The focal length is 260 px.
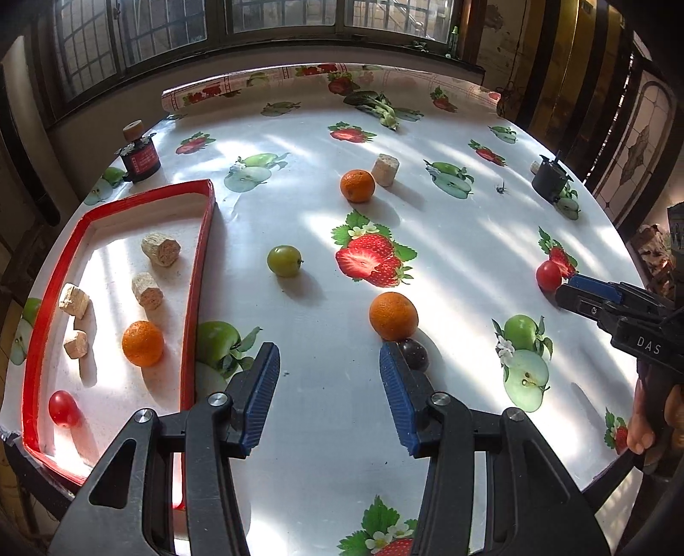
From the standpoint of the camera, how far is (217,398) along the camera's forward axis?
0.246 feet

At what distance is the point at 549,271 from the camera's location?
20.2cm

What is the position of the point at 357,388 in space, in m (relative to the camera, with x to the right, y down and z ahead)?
(0.019, 0.073, 0.168)

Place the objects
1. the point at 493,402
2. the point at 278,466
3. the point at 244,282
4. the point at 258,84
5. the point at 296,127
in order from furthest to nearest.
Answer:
the point at 258,84 > the point at 296,127 > the point at 244,282 > the point at 493,402 > the point at 278,466

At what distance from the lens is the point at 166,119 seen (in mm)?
445

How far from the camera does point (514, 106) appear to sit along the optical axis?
3.171 ft

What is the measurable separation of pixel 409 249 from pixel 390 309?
0.302ft

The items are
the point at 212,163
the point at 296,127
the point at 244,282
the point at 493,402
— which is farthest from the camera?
the point at 296,127

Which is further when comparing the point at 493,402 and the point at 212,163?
the point at 212,163

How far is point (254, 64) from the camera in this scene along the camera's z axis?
36.35 inches

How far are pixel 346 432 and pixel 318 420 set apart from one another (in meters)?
0.02

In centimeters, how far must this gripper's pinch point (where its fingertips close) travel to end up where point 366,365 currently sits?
5.9

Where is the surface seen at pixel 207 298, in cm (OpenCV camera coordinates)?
(-10.1, 1.5, 20.3)

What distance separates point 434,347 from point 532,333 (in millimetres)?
112

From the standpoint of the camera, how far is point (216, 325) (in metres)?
0.19

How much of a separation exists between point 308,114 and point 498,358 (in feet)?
1.62

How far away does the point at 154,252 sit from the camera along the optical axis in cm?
20.0

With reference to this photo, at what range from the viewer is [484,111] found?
0.54 metres

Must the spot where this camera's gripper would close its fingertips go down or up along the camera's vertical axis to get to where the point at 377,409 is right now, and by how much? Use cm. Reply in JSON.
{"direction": "down", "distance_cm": 5.1}

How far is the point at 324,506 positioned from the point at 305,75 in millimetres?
647

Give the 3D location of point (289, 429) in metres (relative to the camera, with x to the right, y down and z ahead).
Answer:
(-0.025, 0.096, 0.150)

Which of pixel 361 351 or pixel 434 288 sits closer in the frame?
pixel 361 351

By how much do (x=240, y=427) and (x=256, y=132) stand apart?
1.452 feet

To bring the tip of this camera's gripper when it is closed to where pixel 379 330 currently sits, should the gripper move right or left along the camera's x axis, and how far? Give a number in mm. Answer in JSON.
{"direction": "right", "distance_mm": 35}

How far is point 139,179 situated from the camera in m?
0.31

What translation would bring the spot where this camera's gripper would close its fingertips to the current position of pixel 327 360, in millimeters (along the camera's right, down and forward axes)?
(-1, 21, 48)
